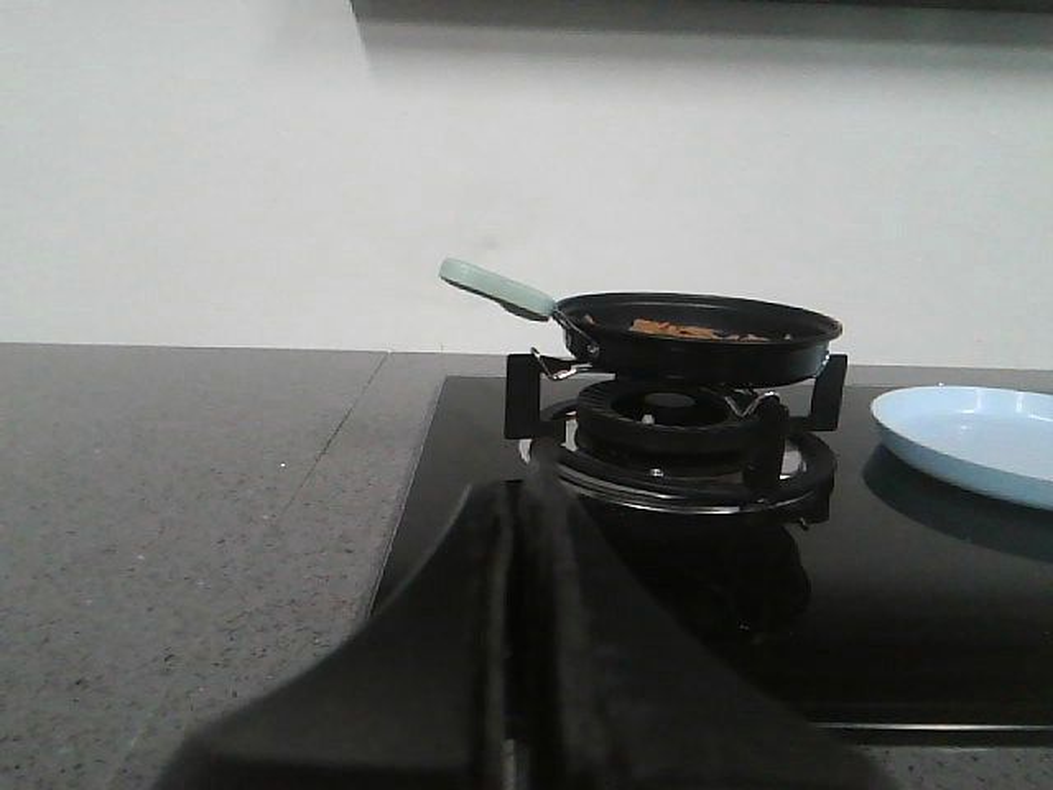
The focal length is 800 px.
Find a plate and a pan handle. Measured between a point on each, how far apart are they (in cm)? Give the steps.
Plate: at (981, 440), depth: about 52.2 cm
Pan handle: at (528, 303), depth: about 41.2 cm
Offset across the image: about 30.2 cm
Depth offset = 52.2 - 41.2 = 11.0 cm
Total distance = sqrt(offset across the image^2 + depth offset^2) = sqrt(30.2^2 + 11.0^2) = 32.1 cm
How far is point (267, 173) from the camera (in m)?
0.702
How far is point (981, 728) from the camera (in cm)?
26.1
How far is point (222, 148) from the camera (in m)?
0.695
